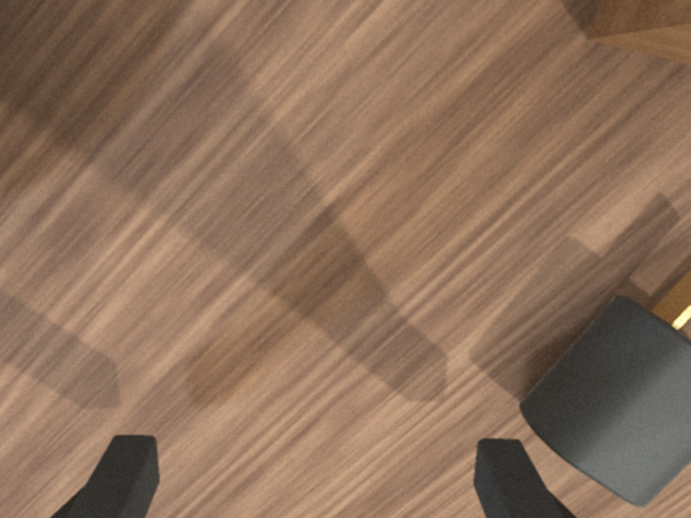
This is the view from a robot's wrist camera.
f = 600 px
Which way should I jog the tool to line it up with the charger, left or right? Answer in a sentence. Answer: That's right.
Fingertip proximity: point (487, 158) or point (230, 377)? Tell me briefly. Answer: The nearer one: point (230, 377).
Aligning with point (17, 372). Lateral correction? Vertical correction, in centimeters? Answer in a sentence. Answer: Adjust 5.7 cm left and 1.1 cm up.
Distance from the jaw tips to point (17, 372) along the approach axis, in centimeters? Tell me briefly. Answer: Around 1.2 cm forward.
